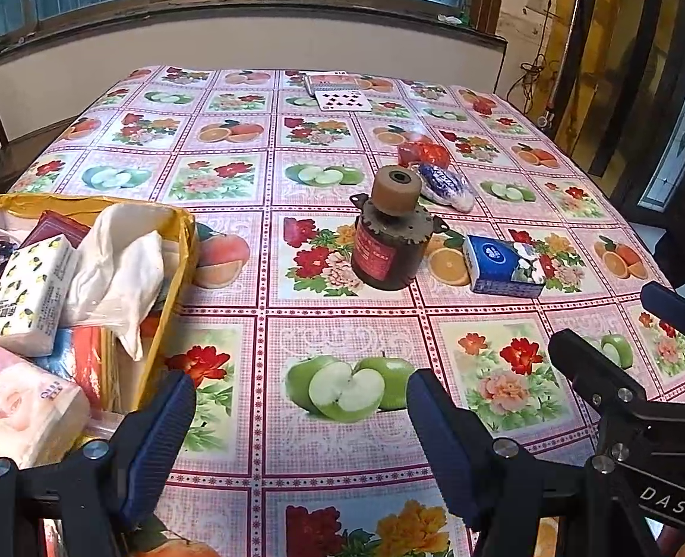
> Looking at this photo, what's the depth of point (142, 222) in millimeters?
229
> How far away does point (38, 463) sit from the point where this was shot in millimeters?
97
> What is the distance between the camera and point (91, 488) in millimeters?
55
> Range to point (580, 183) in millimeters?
487
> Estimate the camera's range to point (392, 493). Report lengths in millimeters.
183
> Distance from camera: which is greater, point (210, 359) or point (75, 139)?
point (75, 139)
